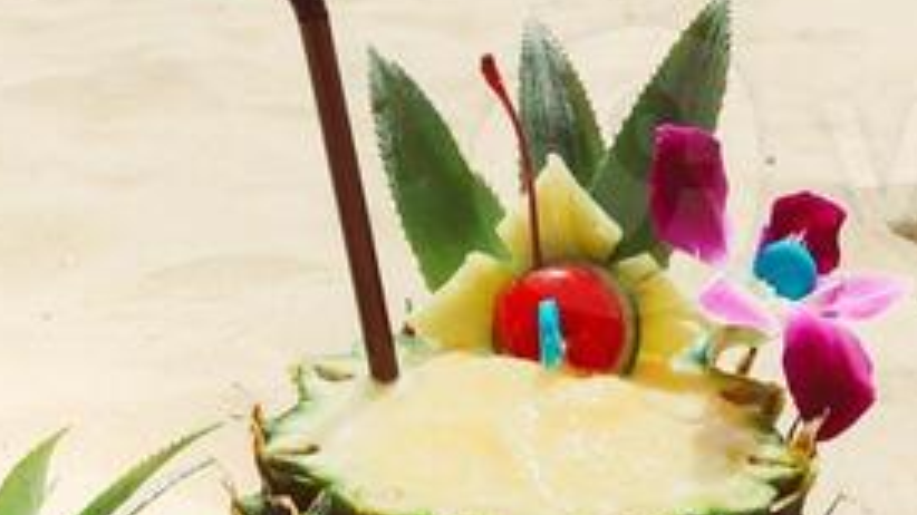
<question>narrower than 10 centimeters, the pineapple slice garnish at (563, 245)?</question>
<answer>yes</answer>
